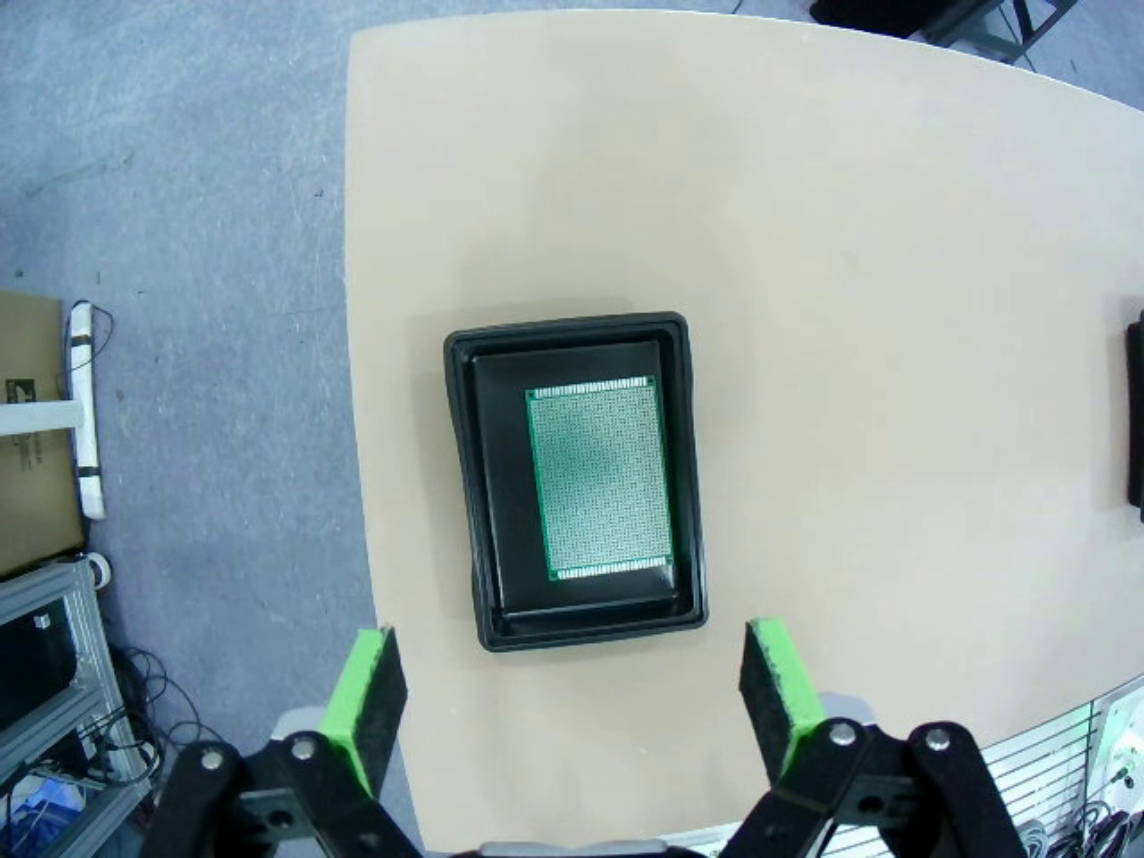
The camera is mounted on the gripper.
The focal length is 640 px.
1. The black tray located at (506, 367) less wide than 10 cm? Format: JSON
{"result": false}
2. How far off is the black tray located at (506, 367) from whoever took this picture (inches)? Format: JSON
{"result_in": 15.1}
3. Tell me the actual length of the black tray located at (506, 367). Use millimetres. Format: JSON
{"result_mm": 189}
